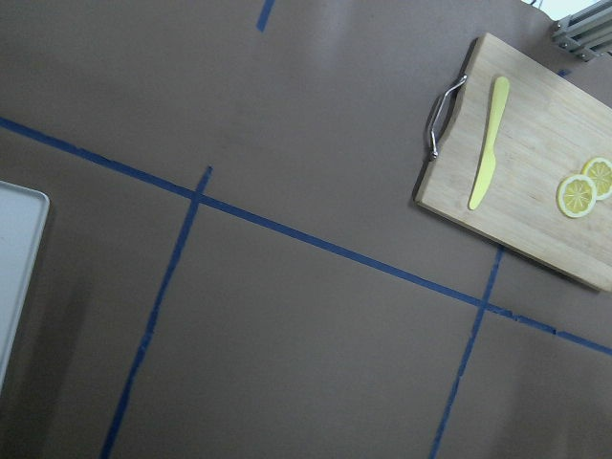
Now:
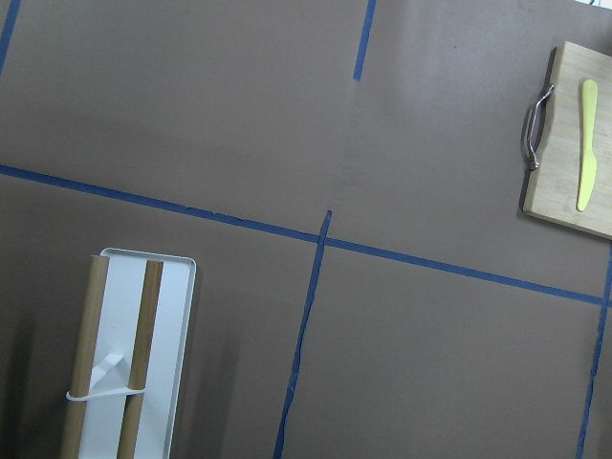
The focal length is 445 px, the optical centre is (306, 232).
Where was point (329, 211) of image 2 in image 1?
[209, 167]
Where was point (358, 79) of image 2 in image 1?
[261, 29]
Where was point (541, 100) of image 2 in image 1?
[452, 90]
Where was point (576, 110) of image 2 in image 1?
[484, 105]
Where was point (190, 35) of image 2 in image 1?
out of view
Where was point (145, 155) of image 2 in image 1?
[7, 72]
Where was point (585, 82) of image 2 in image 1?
[498, 79]
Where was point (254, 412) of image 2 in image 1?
[95, 367]
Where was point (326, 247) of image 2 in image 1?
[201, 205]
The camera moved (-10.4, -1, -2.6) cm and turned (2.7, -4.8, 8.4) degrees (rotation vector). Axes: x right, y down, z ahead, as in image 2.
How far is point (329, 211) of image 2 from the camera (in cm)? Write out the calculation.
Match in image 1: (209, 167)
Lens distortion: small
With the camera's turn undone = (209, 167) rotated by (-2.7, 4.8, -8.4) degrees = (241, 201)
Parallax in x = 241 − 329 = -88 px
Pixels from centre = 241 − 306 = -65 px
Depth = (focal length × move right − pixels from centre × move ahead) / parallax = (445 × (-10.4) − (-65) × (-2.6)) / (-88) = (-4628 − 169) / (-88) = -4797 / (-88) = 54.5 cm
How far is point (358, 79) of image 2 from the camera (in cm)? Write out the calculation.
Match in image 1: (261, 29)
Lens distortion: small
With the camera's turn undone = (261, 29) rotated by (-2.7, 4.8, -8.4) degrees = (272, 61)
Parallax in x = 272 − 358 = -86 px
Pixels from centre = 272 − 306 = -34 px
Depth = (focal length × move right − pixels from centre × move ahead) / parallax = (445 × (-10.4) − (-34) × (-2.6)) / (-86) = (-4628 − 88.4) / (-86) = -4716.4 / (-86) = 54.8 cm
